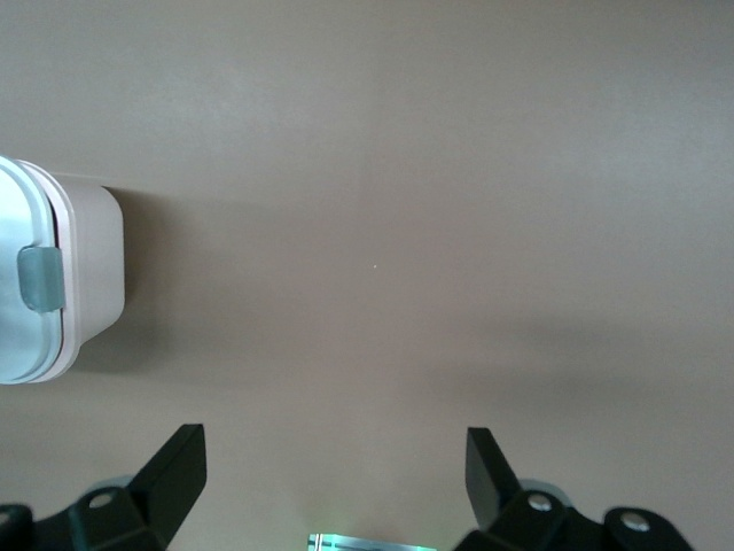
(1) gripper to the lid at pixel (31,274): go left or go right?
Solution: Left.
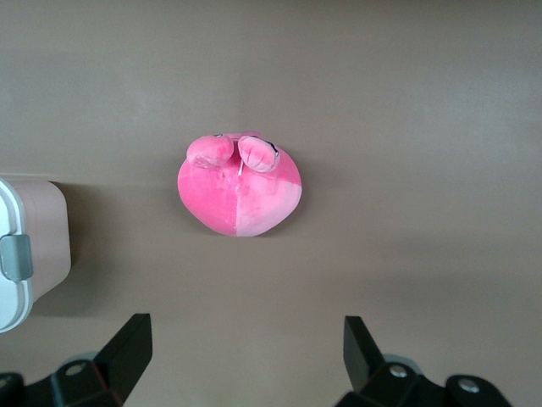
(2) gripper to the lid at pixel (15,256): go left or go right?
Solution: Left.
